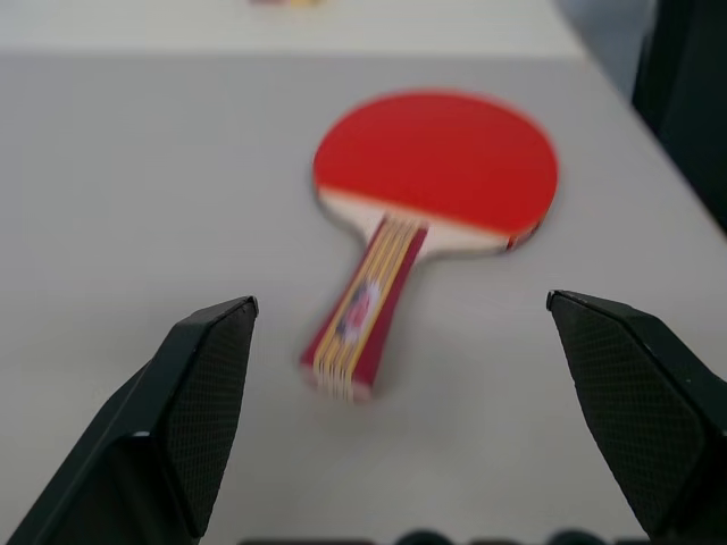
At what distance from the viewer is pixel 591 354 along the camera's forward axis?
0.09 m

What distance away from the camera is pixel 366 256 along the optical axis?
22.1 cm

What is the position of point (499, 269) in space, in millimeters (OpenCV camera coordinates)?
(74, -2, 231)

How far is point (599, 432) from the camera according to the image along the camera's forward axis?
84 millimetres

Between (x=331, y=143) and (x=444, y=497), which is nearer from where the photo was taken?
(x=444, y=497)

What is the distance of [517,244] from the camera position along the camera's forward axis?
241 mm

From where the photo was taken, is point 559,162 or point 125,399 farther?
point 559,162

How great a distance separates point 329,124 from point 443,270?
158 mm

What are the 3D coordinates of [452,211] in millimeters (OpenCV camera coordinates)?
(53, -34, 248)

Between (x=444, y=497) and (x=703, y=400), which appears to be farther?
(x=444, y=497)

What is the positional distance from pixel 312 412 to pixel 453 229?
0.12 metres

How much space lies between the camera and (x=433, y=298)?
216mm

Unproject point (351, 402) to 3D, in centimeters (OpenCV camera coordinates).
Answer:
(-0.2, 5.1, 17.5)

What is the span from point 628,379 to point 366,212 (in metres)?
0.19

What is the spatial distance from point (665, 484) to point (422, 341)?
132 millimetres

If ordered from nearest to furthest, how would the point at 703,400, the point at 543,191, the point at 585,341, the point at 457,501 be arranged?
the point at 703,400 → the point at 585,341 → the point at 457,501 → the point at 543,191

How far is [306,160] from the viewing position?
0.30 m

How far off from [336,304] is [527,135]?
187 mm

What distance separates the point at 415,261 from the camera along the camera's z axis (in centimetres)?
22.3

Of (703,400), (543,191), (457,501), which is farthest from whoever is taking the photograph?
(543,191)

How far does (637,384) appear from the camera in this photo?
72 millimetres

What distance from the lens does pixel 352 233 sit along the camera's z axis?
0.827 ft

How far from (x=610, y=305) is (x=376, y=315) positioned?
0.377 ft
